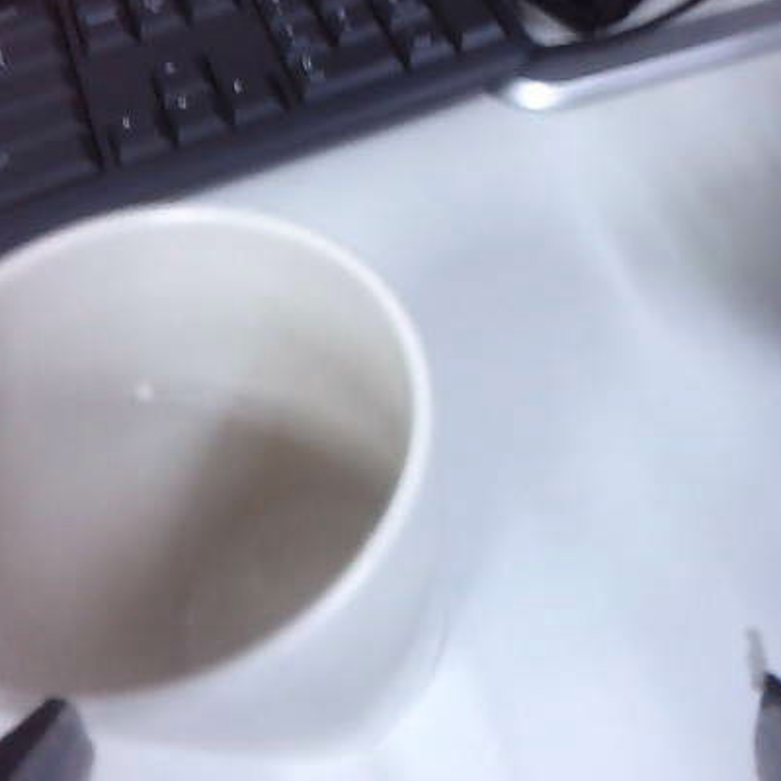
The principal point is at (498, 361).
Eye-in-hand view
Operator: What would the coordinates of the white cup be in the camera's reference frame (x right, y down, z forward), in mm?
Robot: (-77, 21, 194)
